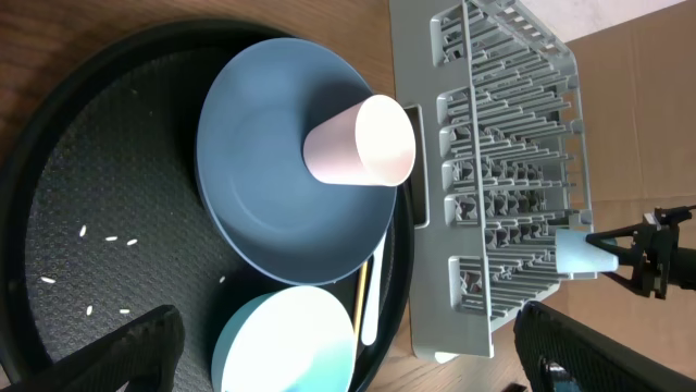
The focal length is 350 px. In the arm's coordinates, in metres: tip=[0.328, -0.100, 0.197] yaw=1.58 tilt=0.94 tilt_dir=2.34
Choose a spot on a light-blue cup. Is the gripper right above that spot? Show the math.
Light-blue cup: at (286, 341)
Where the gripper would land: (138, 272)
Gap right in the image ≈ 0.117 m
Gap up in the image ≈ -0.063 m
Image right, in the arm's axes = (cos(yaw), sin(yaw)) = (cos(1.58), sin(1.58)) = (-0.009, 1.000)
Image up, in the arm's axes = (-sin(yaw), cos(yaw)) = (-1.000, -0.009)
Move = gap right × image right + gap up × image up = 0.117 × (-0.009, 1.000) + (-0.063) × (-1.000, -0.009) = (0.062, 0.118) m
Goal = tip + move = (0.328, -0.100) + (0.062, 0.118) = (0.390, 0.018) m
Length of the move = √(0.062² + 0.118²) = 0.133 m
Lined up (within 0.02 m)? 0.133 ≥ 0.02, so no
